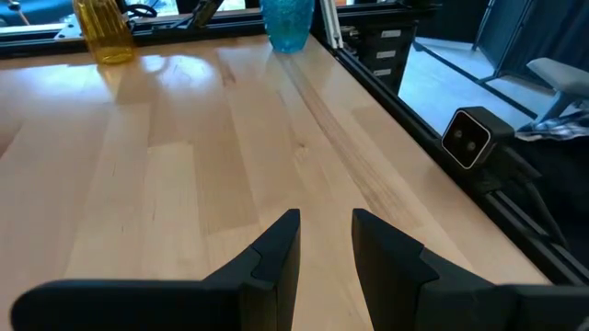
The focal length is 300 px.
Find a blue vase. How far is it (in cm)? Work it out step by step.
Pixel: (279, 22)
Edges: (265, 26), (309, 26)
Span in pixels = 309 - 265 = 44 px
Physical span ≈ 7.2 cm
Distance = focal length · physical span / span in pixels = 300 · 7.2 / 44 = 49.1 cm
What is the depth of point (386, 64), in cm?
67.2
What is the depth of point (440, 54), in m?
2.506
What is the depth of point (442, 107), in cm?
188.8
